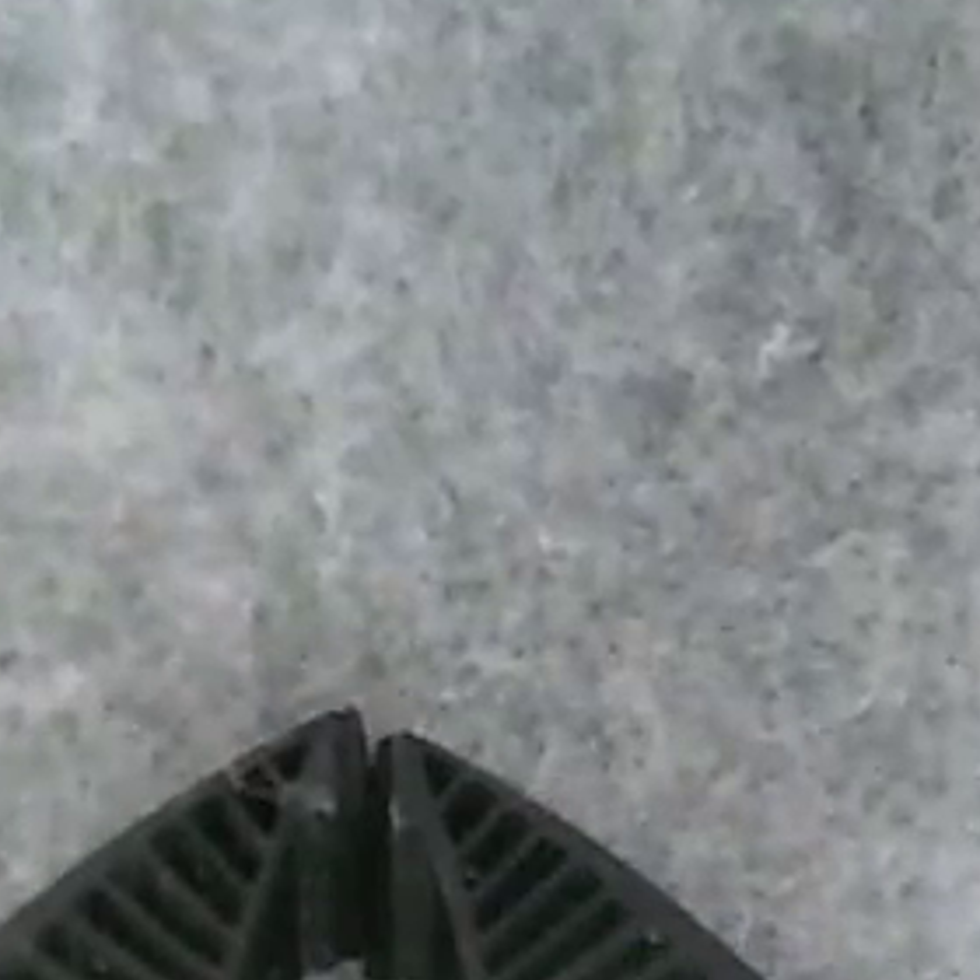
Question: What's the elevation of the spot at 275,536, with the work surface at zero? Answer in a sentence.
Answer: Relative to the work surface, the height of the spot at 275,536 is 0.0 inches.

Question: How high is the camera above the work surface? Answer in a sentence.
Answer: The lens's height over the work surface is 4.6 inches.

